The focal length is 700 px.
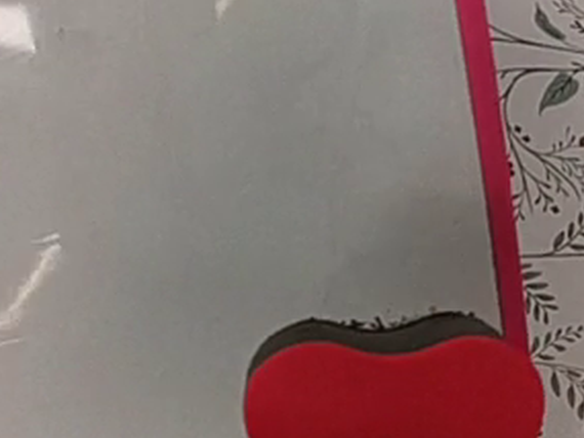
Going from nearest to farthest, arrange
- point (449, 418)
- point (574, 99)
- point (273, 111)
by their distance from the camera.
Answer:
point (449, 418) < point (273, 111) < point (574, 99)

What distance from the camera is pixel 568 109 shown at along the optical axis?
0.342 meters

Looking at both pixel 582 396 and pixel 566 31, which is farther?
pixel 566 31

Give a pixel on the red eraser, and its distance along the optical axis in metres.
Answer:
(390, 432), 0.082 metres

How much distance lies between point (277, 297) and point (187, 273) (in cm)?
1.9

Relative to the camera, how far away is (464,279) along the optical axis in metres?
0.148

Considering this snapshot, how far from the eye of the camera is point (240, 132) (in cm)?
12.8

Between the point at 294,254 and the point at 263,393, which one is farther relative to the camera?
the point at 294,254

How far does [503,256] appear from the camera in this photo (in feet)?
0.483

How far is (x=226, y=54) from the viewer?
12.2 cm

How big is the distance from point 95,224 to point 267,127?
0.037 meters

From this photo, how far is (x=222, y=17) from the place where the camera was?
4.70 inches

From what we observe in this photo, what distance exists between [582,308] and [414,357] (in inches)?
9.97

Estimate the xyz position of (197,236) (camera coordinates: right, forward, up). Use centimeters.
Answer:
(-1.8, 13.4, -0.3)

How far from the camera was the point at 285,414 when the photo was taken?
83 millimetres

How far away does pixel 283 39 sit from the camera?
4.83 inches

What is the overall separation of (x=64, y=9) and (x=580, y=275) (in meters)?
0.270

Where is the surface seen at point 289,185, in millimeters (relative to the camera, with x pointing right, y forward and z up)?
(0, 133, 6)
